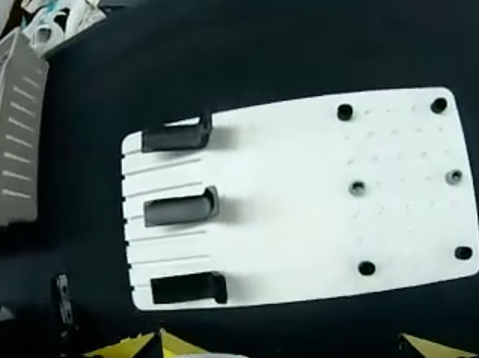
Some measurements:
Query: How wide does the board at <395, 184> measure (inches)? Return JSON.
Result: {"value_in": 6.3}
